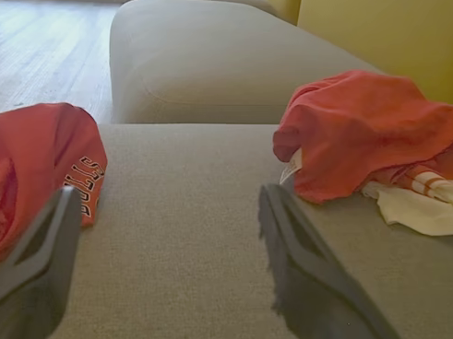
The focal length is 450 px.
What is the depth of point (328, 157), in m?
0.377
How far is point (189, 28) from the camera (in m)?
1.202
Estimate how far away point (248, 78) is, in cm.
82.2
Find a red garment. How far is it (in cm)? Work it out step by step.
Position in the image: (365, 125)
Endpoints: (277, 157), (441, 103)
Span in pixels = √((441 - 277)² + (157 - 103)²) = 173 px
True span ≈ 15.3 cm
Depth = focal length × true span / span in pixels = 450 × 15.3 / 173 = 39.8 cm
